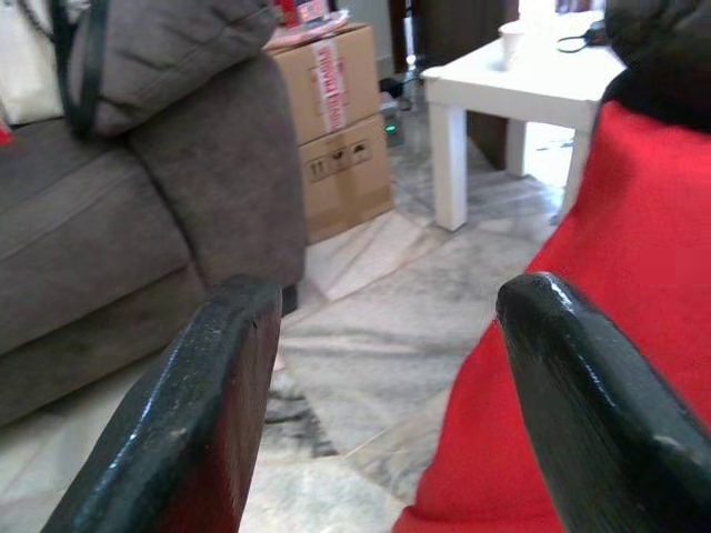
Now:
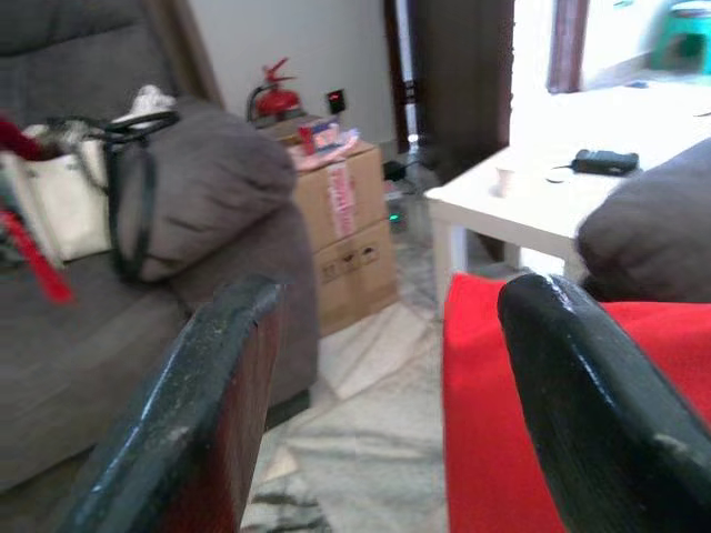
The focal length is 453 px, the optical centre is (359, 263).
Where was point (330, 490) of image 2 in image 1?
[318, 384]
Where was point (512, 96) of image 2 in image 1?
out of view
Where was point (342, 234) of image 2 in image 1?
[331, 127]
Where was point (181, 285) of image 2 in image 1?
[145, 147]
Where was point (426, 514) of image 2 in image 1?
[418, 404]
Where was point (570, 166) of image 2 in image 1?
[583, 36]
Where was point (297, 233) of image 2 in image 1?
[277, 96]
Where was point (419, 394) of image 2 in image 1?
[413, 295]
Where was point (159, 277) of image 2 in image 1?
[116, 127]
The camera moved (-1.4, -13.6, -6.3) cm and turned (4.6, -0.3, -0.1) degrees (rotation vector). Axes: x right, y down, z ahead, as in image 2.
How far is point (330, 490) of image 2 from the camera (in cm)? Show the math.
Same point in image 1: (318, 384)
Lens distortion: small
Without the rotation = (318, 384) rotated by (-4.6, 0.3, 0.1) degrees = (319, 424)
Shift in y = 424 - 490 = -66 px
Pixels from centre = 424 - 263 = 161 px
Depth = (focal length * move down - pixels from centre * move ahead) / shift = (453 * (-13.6) - 161 * (-6.3)) / (-66) = (-6160.8 - (-1014.3)) / (-66) = -5146.5 / (-66) = 78.0 cm
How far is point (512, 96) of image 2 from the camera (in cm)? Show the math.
Same point in image 1: out of view, so can't triangulate
Depth ~ 98.1 cm
